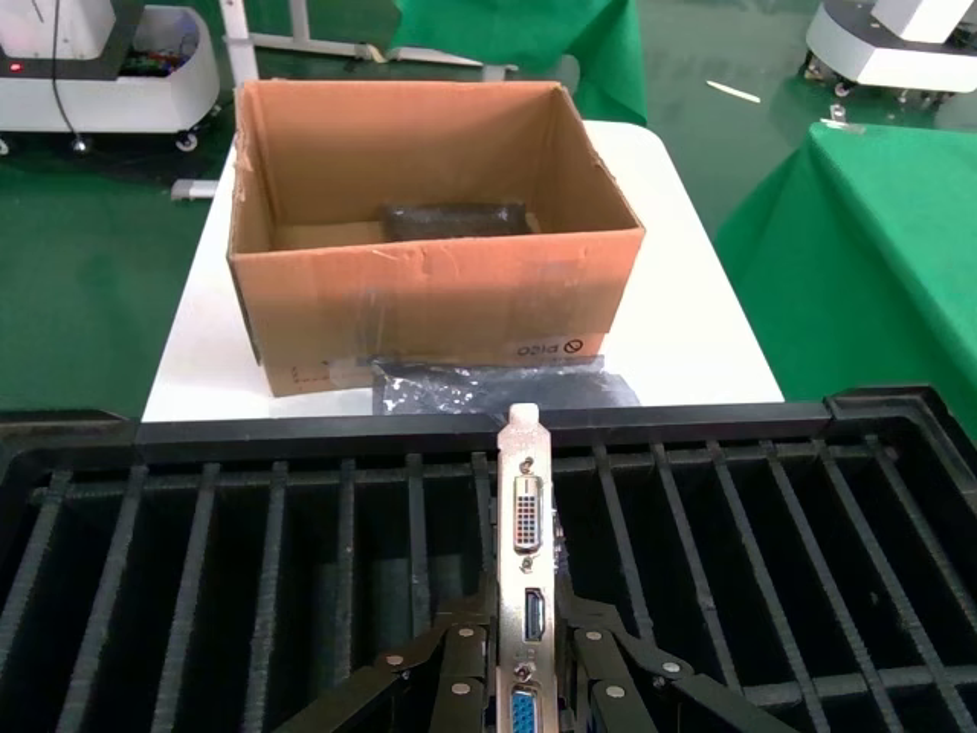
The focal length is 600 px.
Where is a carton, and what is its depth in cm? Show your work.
Position in the image: (338, 297)
Endpoints: (231, 238), (640, 238)
Span in the image = 640 - 231 = 409 px
Actual span: about 30.8 cm
Distance = focal length * actual span / span in the image = 600 * 30.8 / 409 = 45.2 cm
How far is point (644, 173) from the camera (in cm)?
81.8
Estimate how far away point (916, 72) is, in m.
2.523
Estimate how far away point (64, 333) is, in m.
1.435
